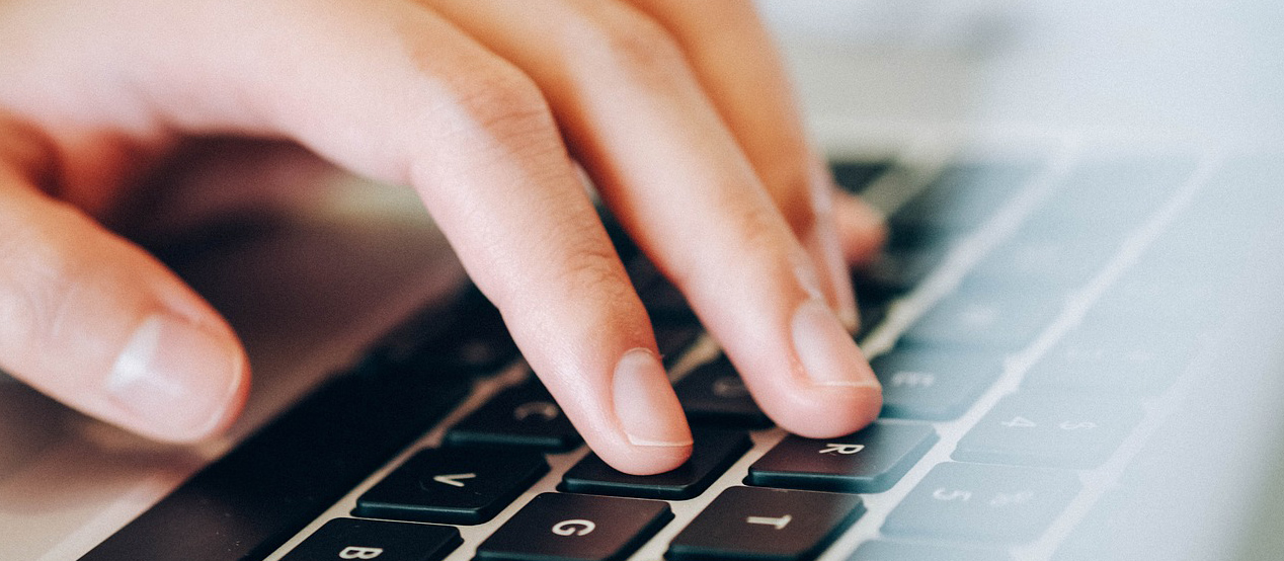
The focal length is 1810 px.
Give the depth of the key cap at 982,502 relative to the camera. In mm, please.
151 millimetres from the camera.

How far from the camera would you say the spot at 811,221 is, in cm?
Roughly 21.6 centimetres from the viewpoint.

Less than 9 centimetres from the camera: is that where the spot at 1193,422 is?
Nope.

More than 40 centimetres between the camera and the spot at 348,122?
Nope.

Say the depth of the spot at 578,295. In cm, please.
The depth is 17.7 centimetres.

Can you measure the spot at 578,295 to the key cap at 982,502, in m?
approx 0.047 metres

